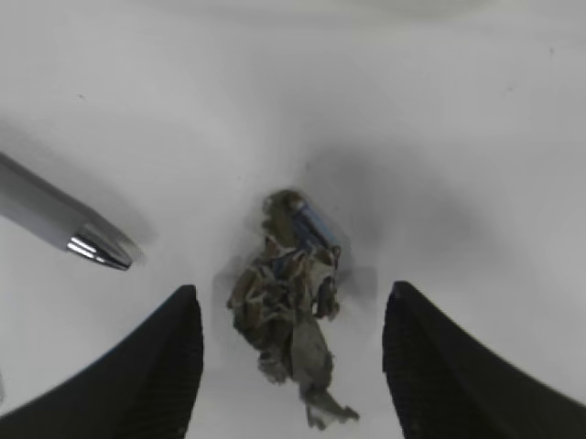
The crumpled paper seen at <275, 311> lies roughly 0.5 in from the fingertips.
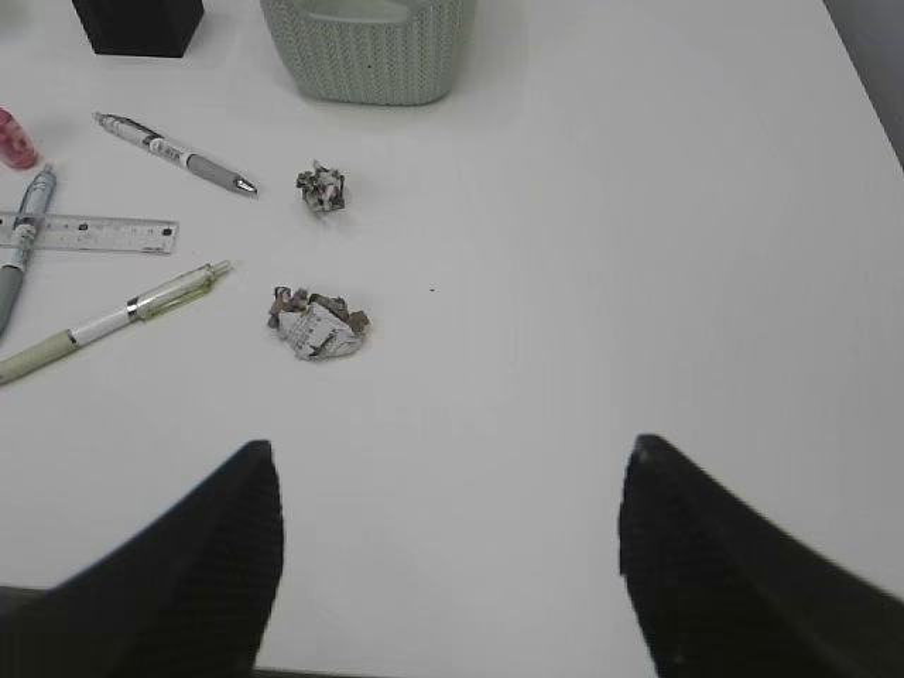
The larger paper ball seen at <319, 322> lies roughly 10.8 in from the fingertips.
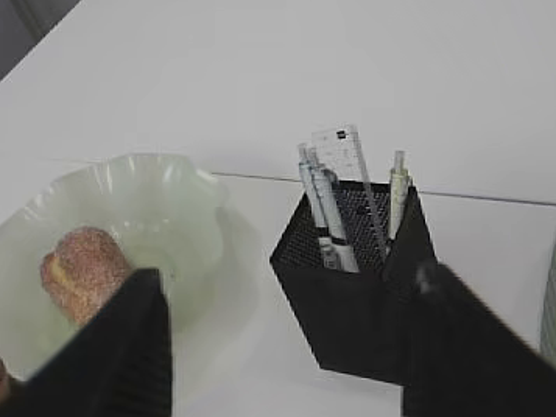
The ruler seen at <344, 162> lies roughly 14.1 in from the fingertips.
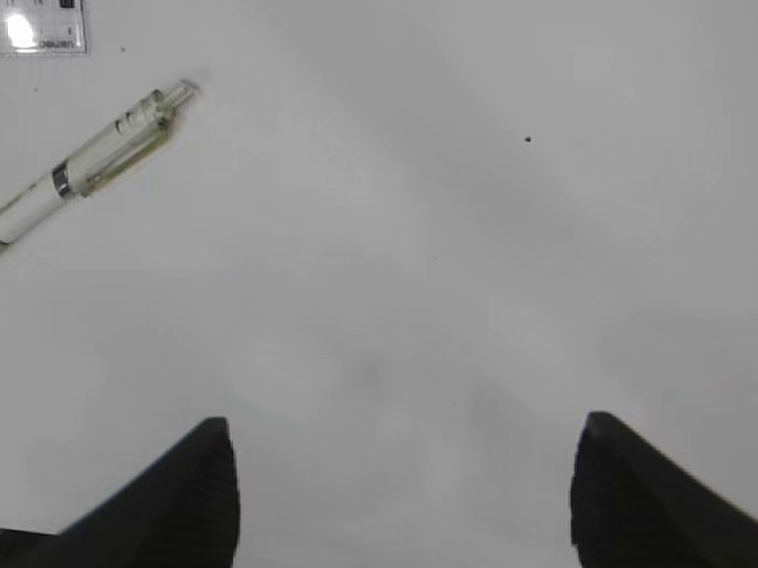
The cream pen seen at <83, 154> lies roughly 7.4 in from the fingertips.
